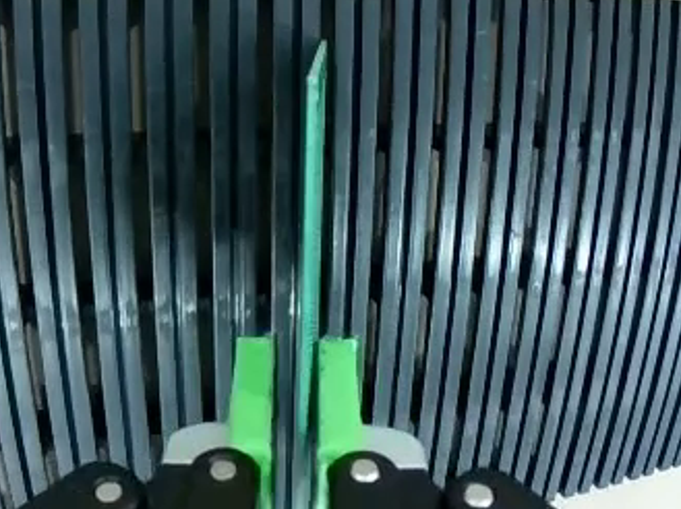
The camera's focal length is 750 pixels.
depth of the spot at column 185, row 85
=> 174 mm
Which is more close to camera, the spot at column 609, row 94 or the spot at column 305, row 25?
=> The spot at column 305, row 25
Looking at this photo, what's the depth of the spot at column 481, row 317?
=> 222 mm
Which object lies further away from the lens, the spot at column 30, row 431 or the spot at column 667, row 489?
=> The spot at column 667, row 489
